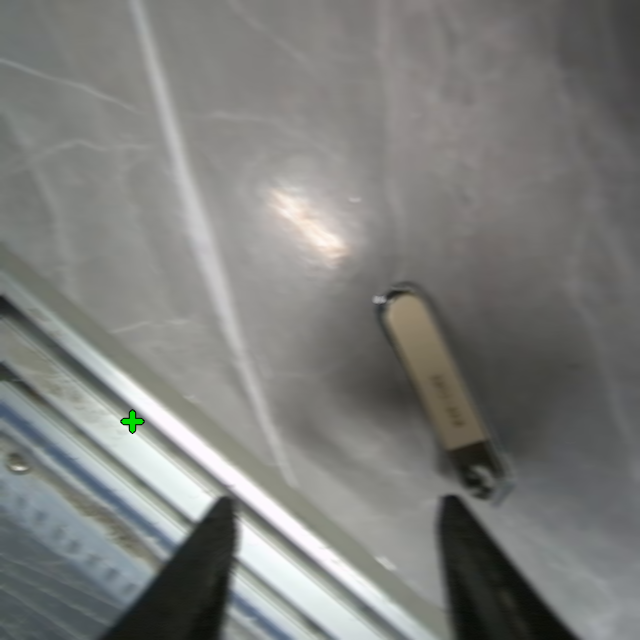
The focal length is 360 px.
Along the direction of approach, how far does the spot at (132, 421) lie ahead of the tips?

approx. 1.5 inches

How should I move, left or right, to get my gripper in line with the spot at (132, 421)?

left

